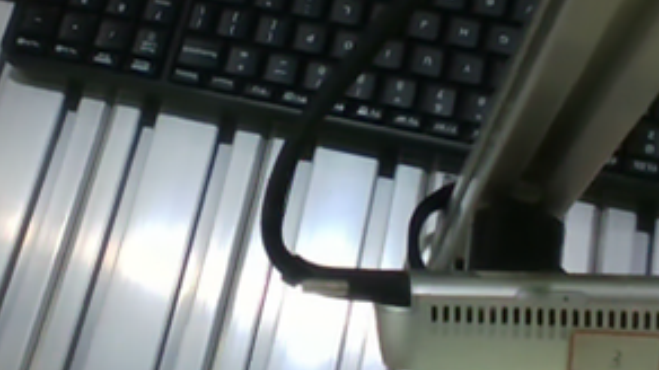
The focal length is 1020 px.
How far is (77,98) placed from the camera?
1.654 feet

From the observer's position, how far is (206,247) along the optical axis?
47.7 cm

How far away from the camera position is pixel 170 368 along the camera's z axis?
0.46m

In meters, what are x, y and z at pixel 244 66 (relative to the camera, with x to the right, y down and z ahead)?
(-0.040, -0.056, 0.481)

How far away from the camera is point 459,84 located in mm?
484

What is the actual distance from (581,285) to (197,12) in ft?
0.90

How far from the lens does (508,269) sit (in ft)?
0.99

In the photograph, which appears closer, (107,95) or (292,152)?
(292,152)

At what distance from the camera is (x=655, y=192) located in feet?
1.55

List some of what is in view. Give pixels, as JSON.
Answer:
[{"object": "keyboard", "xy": [416, 34]}]

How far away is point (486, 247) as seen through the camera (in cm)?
31.2

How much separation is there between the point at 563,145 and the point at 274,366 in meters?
0.21

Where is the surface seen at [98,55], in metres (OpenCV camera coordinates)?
(-0.112, -0.063, 0.483)

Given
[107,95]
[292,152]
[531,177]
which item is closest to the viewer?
[292,152]

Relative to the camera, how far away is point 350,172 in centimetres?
49.1

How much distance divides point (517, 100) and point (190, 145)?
25.4 cm

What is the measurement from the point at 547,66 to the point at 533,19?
25mm

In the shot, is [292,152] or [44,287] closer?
[292,152]
